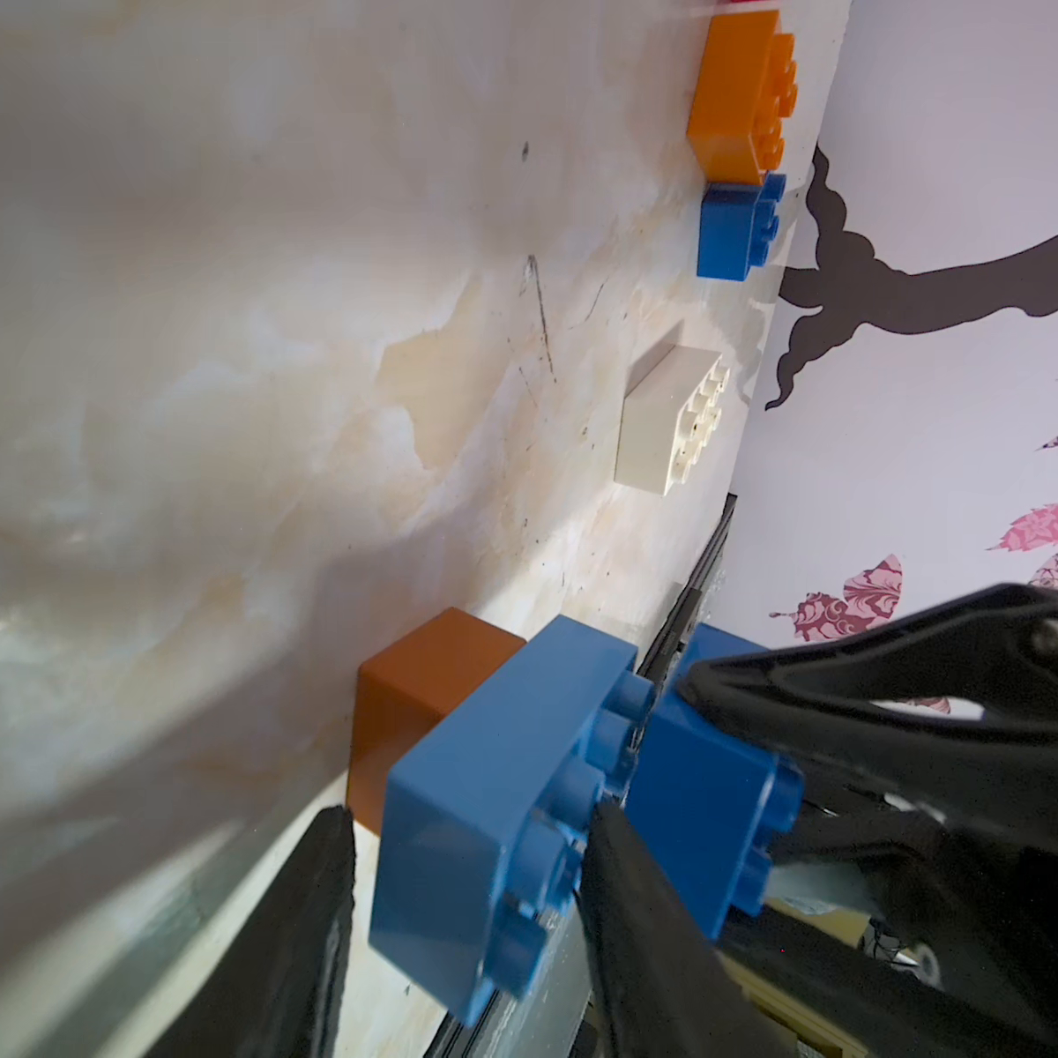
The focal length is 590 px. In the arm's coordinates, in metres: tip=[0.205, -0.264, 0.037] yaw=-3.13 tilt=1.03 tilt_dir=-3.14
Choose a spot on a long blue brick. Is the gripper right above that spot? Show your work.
Long blue brick: at (461, 721)
Where the gripper would land: (370, 789)
Error right in the picture ≈ 0.005 m
Error up in the picture ≈ 0.019 m
Picture right, in the arm's axes = (cos(yaw), sin(yaw)) = (cos(-3.13), sin(-3.13)) = (-1.000, -0.012)
Picture up, in the arm's axes = (-sin(yaw), cos(yaw)) = (0.012, -1.000)
Move = error right × picture right + error up × picture up = 0.005 × (-1.000, -0.012) + 0.019 × (0.012, -1.000) = (-0.005, -0.019) m
Target = tip + move = (0.205, -0.264) + (-0.005, -0.019) = (0.200, -0.283) m
Length of the move = √((-0.005)² + (-0.019)²) = 0.01965 m
Lined up (within 0.02 m)? 0.01965 < 0.02, so yes
